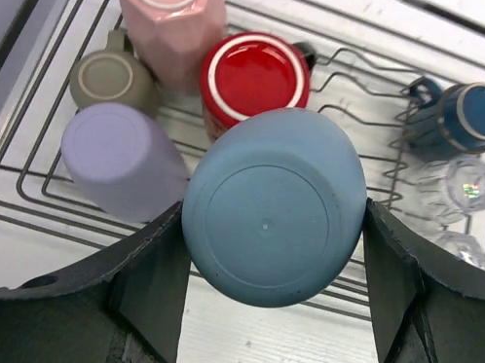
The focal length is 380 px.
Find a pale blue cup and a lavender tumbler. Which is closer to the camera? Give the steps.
Pale blue cup: at (277, 195), depth ≈ 11.1 cm
Lavender tumbler: at (123, 161), depth ≈ 23.3 cm
Compare the depths: 11.1 < 23.3
Closer to the camera: pale blue cup
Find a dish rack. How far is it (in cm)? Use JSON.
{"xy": [369, 60], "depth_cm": 42.2}
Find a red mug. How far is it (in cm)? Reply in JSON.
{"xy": [255, 73], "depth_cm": 27.8}
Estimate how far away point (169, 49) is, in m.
0.273
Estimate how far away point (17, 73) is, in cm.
35.8
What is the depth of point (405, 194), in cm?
39.1
